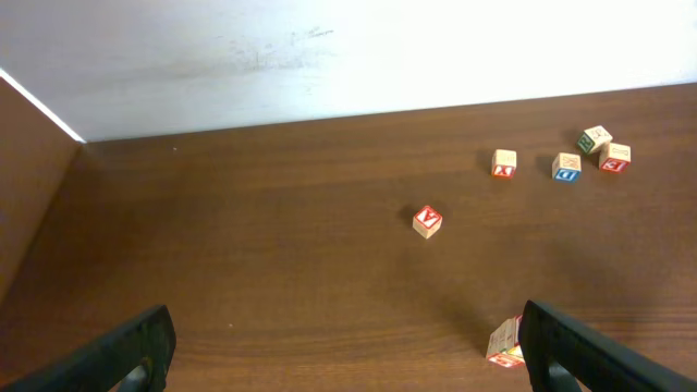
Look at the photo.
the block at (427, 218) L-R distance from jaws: Right: 0.111 m
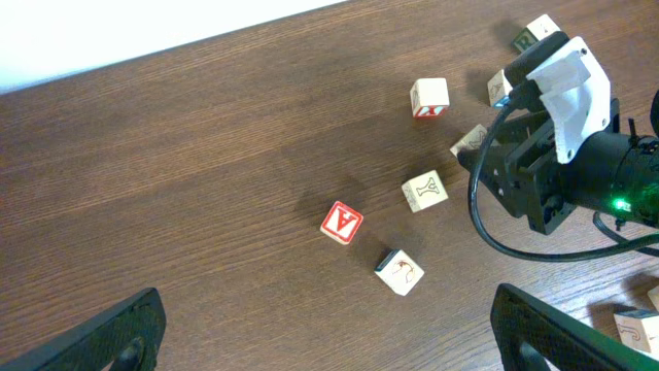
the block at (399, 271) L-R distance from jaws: Right: 0.063 m
